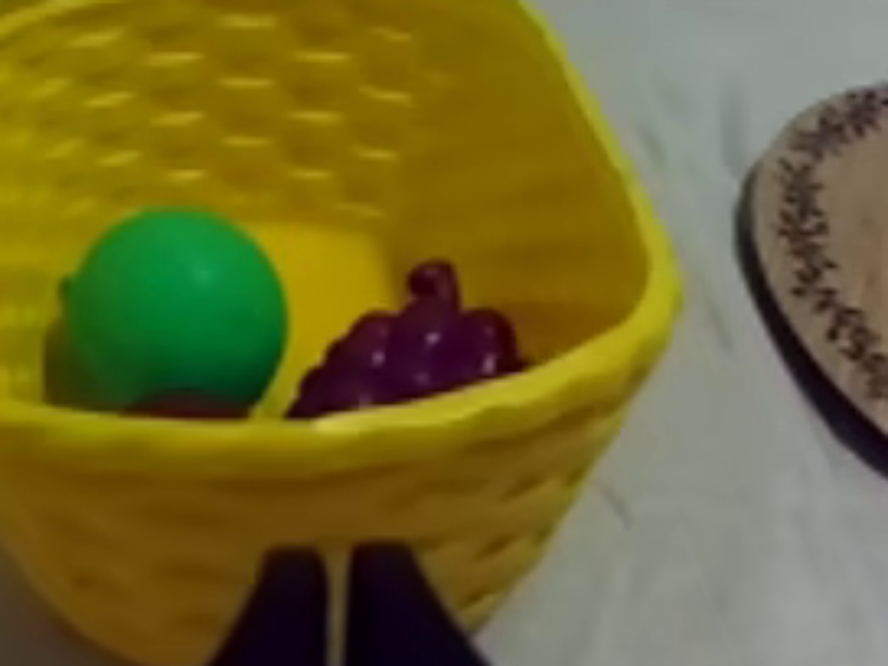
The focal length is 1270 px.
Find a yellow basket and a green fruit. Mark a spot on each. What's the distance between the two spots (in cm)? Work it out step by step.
Yellow basket: at (334, 99), depth ≈ 45.2 cm
Green fruit: at (174, 295), depth ≈ 36.5 cm
Offset in the image plane ≈ 8.3 cm
Depth offset = 45.2 − 36.5 = 8.7 cm
Total distance = √(offset in the image plane² + depth offset²) = √(8.3² + 8.7²) = 12.0 cm
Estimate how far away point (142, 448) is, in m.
0.24
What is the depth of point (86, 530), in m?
0.27
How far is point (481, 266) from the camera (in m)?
0.41
